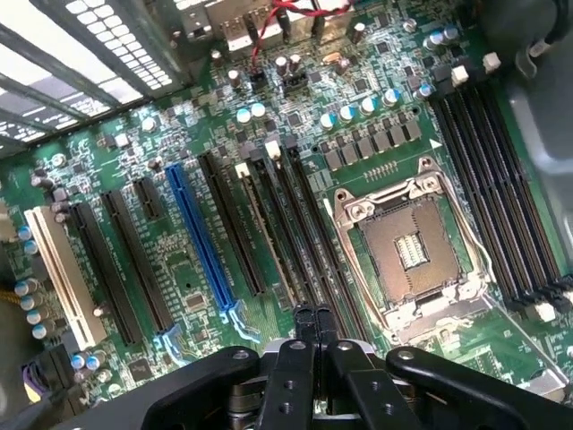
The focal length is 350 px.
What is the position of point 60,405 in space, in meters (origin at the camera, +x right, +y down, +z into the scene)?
(-0.107, 0.089, 0.166)

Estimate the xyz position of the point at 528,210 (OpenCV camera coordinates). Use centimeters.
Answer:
(14.9, -0.5, 21.4)

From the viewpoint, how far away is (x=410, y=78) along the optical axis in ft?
0.699

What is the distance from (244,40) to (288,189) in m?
0.087

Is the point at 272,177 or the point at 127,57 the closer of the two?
the point at 127,57

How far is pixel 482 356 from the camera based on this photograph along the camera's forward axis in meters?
0.219

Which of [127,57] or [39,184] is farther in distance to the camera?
[39,184]

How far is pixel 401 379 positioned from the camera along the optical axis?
0.099 meters

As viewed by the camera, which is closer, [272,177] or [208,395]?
[208,395]

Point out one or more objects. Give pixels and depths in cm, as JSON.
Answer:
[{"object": "CPU socket", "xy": [407, 245], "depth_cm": 21.6}]

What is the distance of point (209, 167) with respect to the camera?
0.205 m

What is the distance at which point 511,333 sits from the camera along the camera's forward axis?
8.63 inches

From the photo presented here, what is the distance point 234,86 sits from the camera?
211mm

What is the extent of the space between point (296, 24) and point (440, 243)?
15.3 centimetres

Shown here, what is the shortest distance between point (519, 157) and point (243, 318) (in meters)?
0.198

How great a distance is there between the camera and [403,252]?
0.217 metres

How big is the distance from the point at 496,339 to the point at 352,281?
99 millimetres

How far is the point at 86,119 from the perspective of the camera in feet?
0.672
